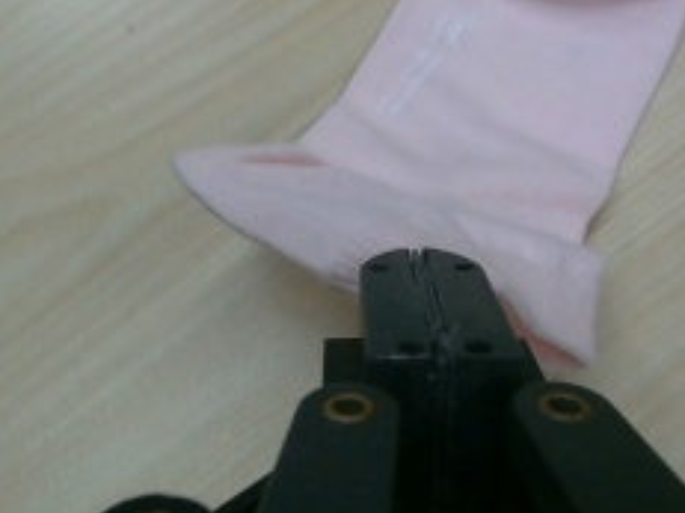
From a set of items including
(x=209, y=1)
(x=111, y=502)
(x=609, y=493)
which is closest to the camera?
(x=609, y=493)

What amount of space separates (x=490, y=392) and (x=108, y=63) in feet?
0.608

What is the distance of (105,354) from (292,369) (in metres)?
0.054

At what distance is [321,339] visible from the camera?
17.6 centimetres

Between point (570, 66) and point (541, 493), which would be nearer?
point (541, 493)

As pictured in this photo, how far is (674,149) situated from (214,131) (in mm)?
137

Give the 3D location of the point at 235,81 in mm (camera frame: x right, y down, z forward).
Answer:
(-34, -56, 207)

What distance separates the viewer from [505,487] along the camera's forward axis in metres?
0.076

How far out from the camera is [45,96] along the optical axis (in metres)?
0.214

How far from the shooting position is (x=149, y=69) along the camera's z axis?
213 mm

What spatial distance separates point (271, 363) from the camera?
17.7cm

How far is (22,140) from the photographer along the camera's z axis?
0.685 ft

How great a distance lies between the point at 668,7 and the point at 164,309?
0.589 feet

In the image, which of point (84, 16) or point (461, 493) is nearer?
point (461, 493)

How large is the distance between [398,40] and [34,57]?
4.82 inches

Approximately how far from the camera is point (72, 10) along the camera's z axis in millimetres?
224

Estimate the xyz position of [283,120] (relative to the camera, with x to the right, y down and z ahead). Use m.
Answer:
(-0.018, -0.042, 0.201)

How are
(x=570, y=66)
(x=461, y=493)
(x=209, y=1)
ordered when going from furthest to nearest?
(x=209, y=1), (x=570, y=66), (x=461, y=493)

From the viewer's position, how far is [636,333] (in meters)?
0.167

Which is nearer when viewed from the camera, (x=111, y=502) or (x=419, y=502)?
(x=419, y=502)

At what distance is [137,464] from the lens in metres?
0.172

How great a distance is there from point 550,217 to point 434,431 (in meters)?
0.115

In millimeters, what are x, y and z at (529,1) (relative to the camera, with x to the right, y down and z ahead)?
(60, -82, 204)
